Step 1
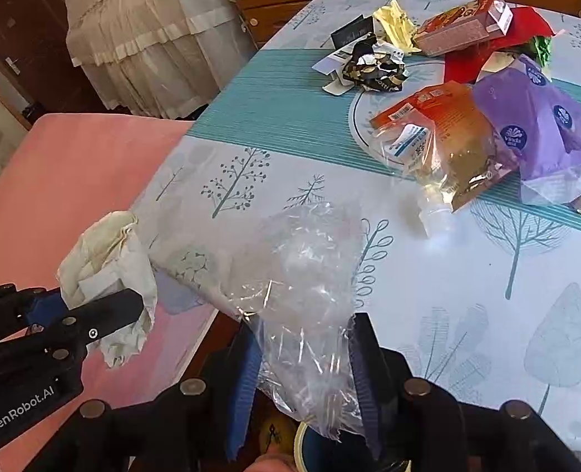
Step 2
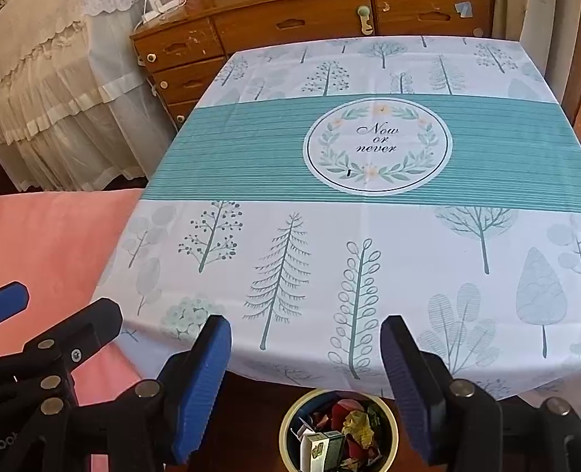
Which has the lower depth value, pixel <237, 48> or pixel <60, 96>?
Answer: pixel <237, 48>
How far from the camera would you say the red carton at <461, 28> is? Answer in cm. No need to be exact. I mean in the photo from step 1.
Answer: 33
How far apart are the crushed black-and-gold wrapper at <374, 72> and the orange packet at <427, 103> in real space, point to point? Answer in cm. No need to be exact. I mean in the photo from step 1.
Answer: 8
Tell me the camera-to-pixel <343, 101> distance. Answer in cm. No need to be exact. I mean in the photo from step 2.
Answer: 53
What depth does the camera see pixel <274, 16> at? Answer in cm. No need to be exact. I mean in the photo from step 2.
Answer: 89
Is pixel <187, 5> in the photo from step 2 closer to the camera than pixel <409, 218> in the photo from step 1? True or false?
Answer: False.
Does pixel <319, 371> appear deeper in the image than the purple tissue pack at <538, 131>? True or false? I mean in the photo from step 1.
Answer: False.
